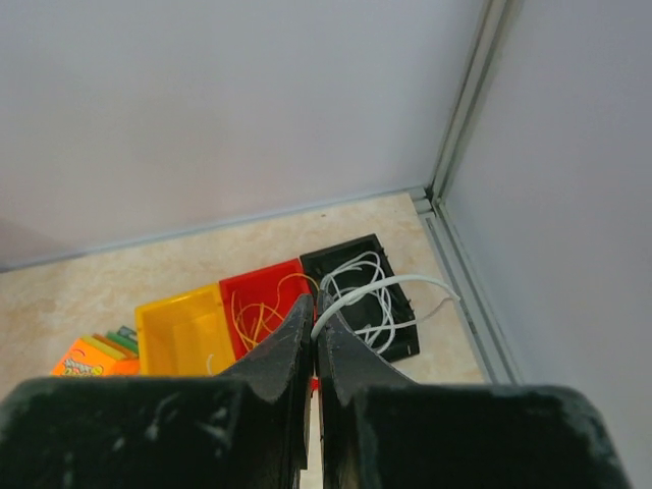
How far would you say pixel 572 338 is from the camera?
47.6 centimetres

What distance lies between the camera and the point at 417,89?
0.562 metres

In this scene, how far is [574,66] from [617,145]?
92 mm

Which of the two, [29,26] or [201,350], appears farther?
[201,350]

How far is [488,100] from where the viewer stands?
544 mm

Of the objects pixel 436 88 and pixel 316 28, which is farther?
pixel 436 88

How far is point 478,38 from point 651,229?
0.307 metres

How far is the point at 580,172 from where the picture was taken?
0.408m

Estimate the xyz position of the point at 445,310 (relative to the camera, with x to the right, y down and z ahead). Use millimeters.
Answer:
(188, 98, 625)

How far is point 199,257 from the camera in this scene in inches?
26.93

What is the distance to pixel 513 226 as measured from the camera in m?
0.553

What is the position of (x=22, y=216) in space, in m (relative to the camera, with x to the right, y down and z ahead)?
(-0.466, -0.048, 0.607)

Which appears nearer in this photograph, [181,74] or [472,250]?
[181,74]

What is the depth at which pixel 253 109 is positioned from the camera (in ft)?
1.748

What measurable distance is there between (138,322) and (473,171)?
0.548m

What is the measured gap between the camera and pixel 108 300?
0.649 m

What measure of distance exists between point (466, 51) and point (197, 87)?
35.2cm
